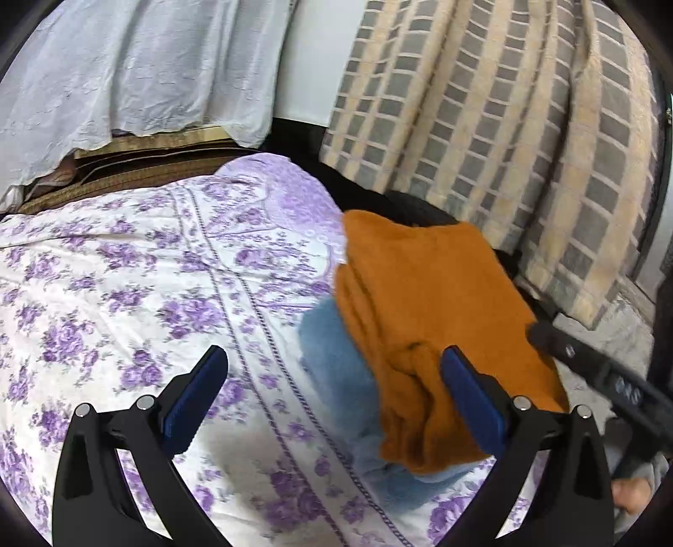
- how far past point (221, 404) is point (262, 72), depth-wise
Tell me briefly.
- By about 36.1 centimetres.
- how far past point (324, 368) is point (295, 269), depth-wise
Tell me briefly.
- By about 15.5 centimetres.
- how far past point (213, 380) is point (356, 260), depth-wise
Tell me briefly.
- By about 7.6 centimetres.
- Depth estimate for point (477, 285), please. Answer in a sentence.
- The depth is 16.5 centimetres.
